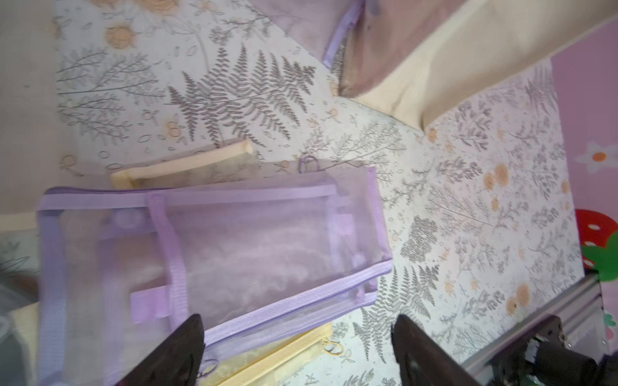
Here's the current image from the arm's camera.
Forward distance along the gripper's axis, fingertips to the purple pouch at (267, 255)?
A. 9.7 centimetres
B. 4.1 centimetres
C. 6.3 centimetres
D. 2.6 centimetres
A.
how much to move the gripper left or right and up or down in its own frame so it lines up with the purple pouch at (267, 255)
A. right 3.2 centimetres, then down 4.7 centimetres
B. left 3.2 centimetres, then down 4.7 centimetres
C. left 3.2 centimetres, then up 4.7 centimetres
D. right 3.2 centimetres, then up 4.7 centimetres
B.
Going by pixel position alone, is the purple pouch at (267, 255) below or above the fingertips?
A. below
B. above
B.
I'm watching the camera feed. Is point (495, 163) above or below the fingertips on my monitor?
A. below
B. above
B.
